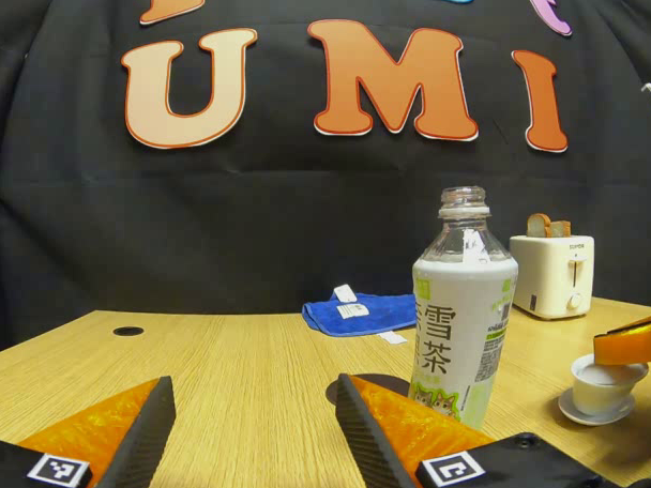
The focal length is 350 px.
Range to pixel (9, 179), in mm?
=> 600 mm
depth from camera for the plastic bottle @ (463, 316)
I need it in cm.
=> 17.2 cm
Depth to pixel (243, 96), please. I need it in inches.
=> 26.9 in
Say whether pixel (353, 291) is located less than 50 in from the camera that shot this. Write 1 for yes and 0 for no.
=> 1
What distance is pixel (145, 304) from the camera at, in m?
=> 0.723 m
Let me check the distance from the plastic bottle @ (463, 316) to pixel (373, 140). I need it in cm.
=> 63.3 cm
